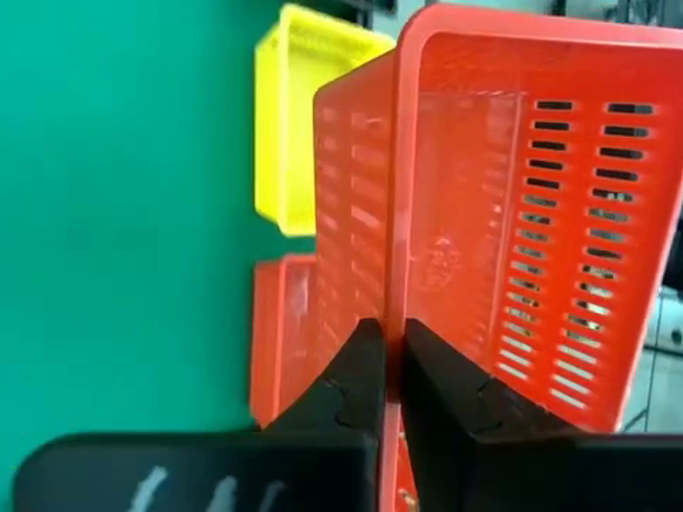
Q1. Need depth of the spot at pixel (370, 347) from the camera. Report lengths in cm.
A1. 8.7 cm

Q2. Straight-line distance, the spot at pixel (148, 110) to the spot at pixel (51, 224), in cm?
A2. 9.5 cm

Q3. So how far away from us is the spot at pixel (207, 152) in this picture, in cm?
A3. 33.9 cm

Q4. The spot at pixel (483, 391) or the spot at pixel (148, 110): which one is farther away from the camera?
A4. The spot at pixel (148, 110)

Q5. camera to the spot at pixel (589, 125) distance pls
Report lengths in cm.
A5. 16.1 cm

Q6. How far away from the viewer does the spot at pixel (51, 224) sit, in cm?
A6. 27.9 cm

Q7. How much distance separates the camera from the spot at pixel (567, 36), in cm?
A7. 9.5 cm

